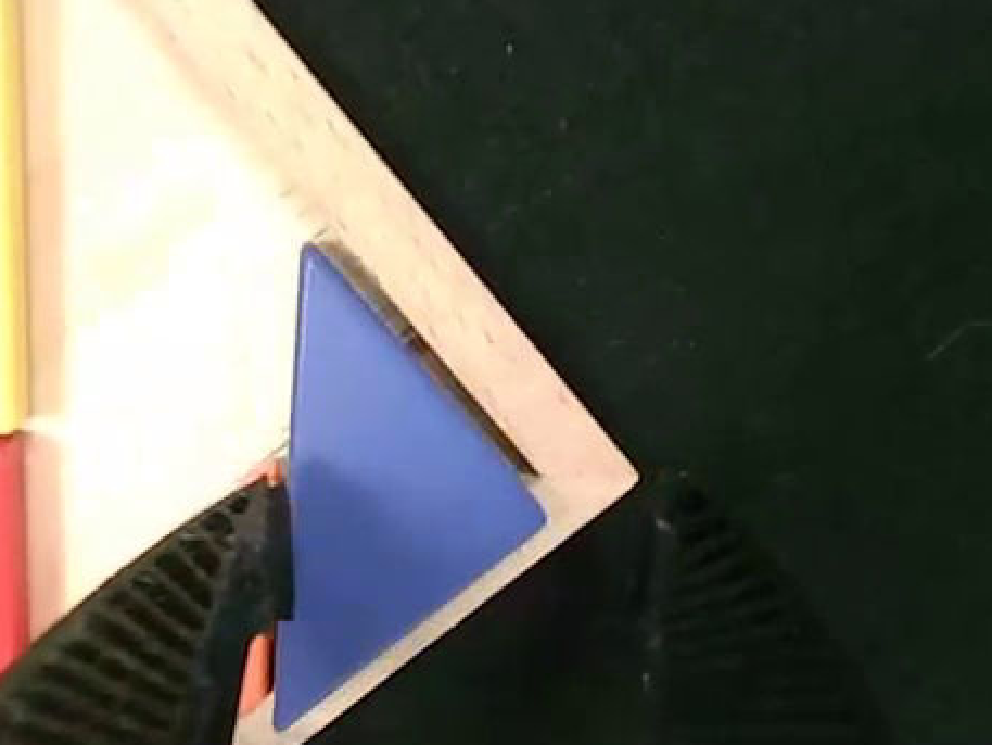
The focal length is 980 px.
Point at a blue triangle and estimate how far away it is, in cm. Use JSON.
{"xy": [409, 504], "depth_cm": 13.0}
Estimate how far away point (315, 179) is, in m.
0.123
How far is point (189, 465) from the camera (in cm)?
13.7
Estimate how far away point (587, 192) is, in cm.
13.3
